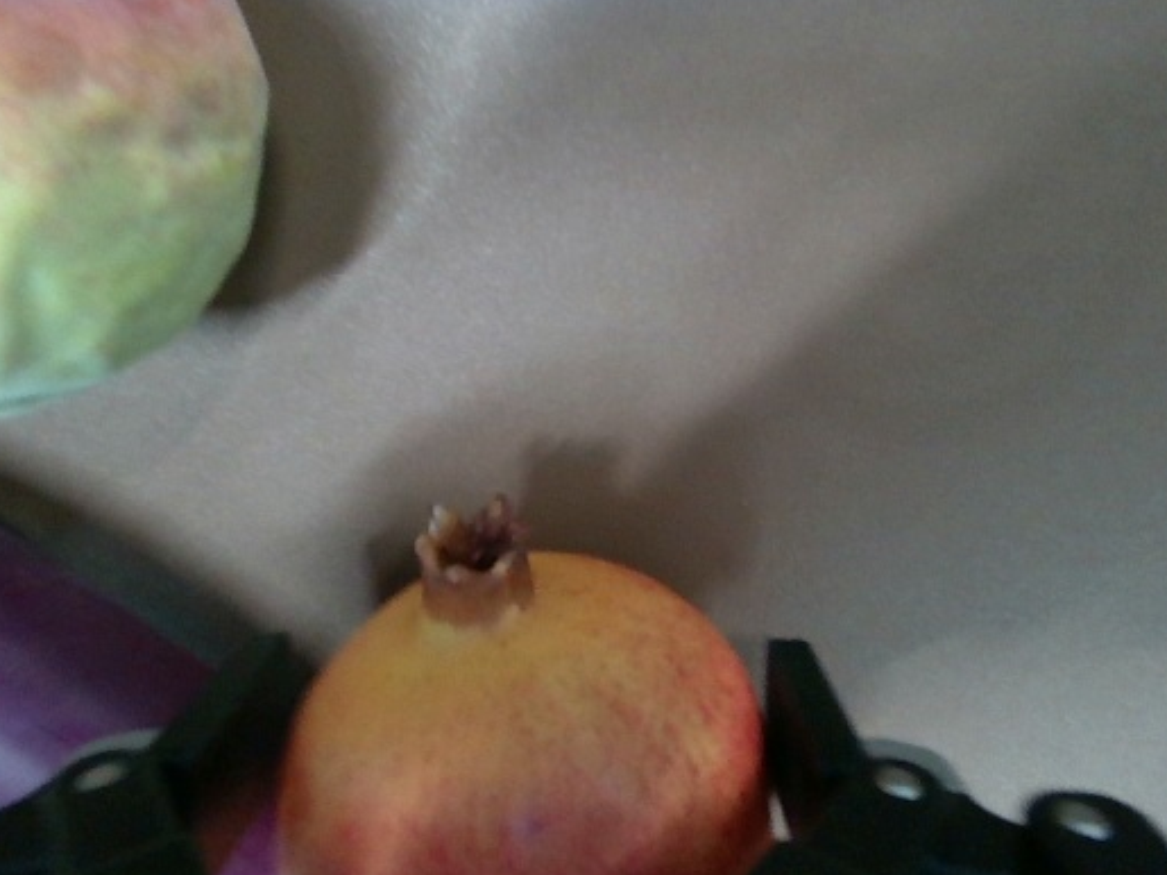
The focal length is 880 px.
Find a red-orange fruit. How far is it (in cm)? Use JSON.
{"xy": [535, 717], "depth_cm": 11.3}
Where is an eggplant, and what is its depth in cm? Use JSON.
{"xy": [3, 665], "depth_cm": 13.8}
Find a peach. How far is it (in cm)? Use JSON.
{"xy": [64, 87], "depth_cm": 8.8}
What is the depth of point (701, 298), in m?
0.140
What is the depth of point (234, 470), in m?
0.160
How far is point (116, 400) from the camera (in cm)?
15.8
